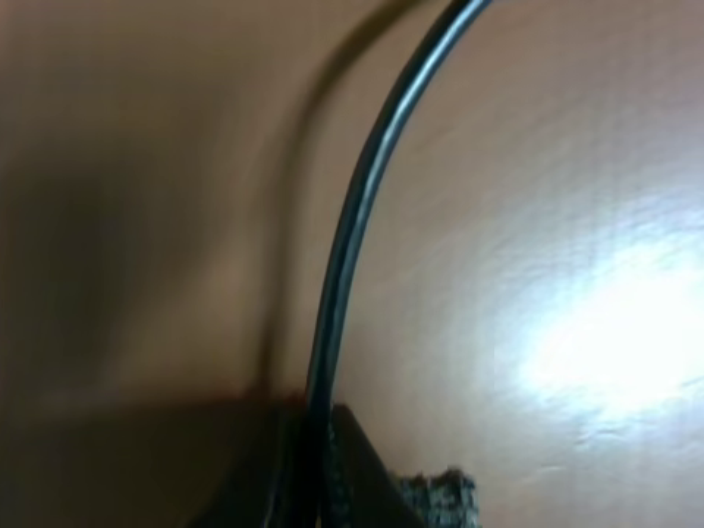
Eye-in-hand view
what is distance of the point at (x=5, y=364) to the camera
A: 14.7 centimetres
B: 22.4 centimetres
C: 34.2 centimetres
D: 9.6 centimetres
D

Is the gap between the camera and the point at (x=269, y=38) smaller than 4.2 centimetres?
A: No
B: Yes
A

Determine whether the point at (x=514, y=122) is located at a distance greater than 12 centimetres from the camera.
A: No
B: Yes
A

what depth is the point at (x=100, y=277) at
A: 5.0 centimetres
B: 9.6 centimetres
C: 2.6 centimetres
B

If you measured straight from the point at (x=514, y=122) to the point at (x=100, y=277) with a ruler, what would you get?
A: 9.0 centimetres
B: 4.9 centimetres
A

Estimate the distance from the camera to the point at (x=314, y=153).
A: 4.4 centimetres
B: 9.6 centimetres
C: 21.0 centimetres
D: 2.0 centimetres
B

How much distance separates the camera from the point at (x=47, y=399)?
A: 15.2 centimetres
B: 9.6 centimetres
B

